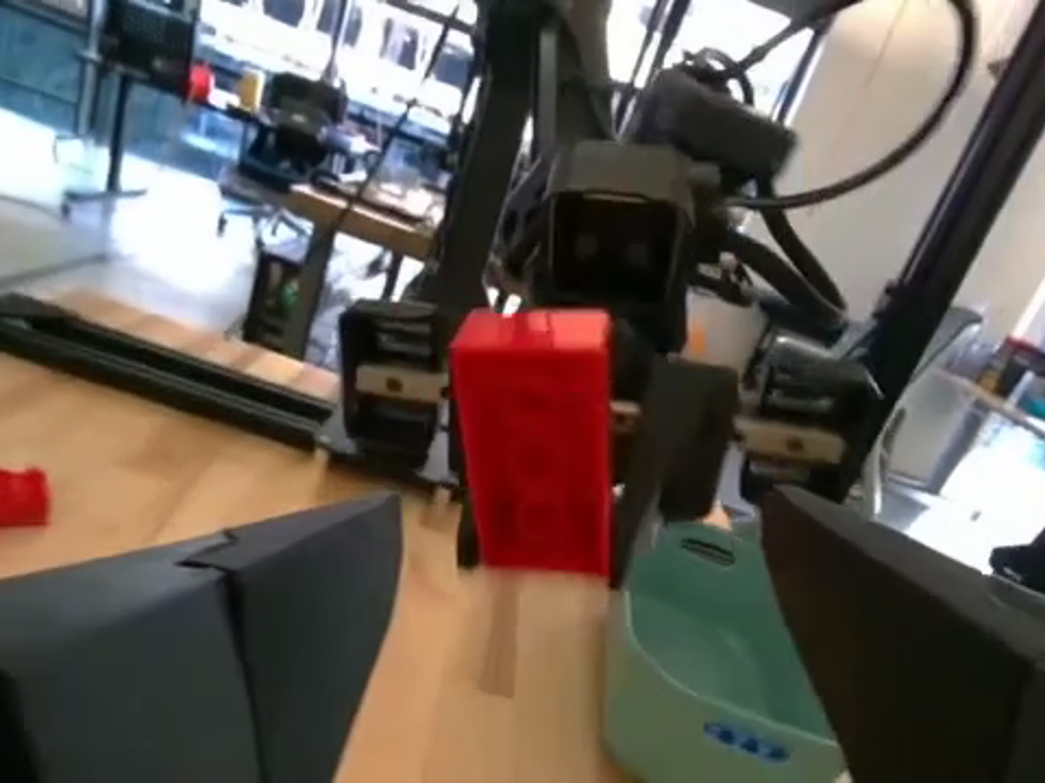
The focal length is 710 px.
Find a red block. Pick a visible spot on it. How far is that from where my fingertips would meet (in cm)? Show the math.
Where the fingertips would meet: pixel (584, 521), depth ≈ 11.0 cm
Red block: pixel (527, 357), depth ≈ 14.7 cm
Ahead = object depth - fingertip depth = 14.7 - 11.0 = 3.7 cm
Right of the fingertips ≈ -0.8 cm
Down from the fingertips ≈ -2.7 cm
Total distance = √(ahead² + right² + down²) = √(3.7² + (-0.8)² + (-2.7)²) = 4.6 cm
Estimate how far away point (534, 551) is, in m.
0.170
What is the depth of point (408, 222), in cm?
188.3
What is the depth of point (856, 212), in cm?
399.7
